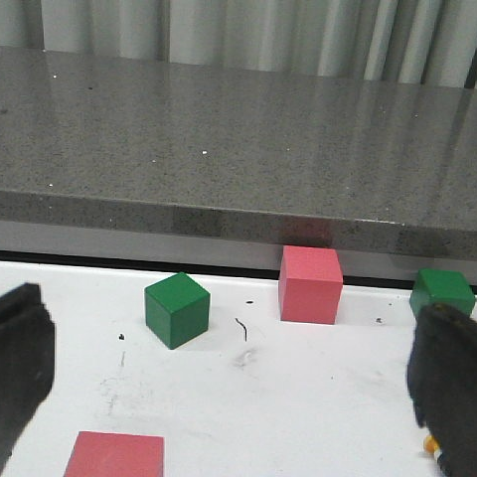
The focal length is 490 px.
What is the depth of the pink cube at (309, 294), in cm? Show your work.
Actual size ~ 8.0 cm
Edges: (307, 321), (313, 248)
Size in the image = sqrt((313 - 307)**2 + (321 - 248)**2) = 73 px
Depth = focal length * actual size / size in the image = 490 * 8.0 / 73 = 53.7 cm
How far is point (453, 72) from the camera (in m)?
1.092
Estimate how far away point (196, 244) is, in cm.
57.3
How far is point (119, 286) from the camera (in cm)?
55.6
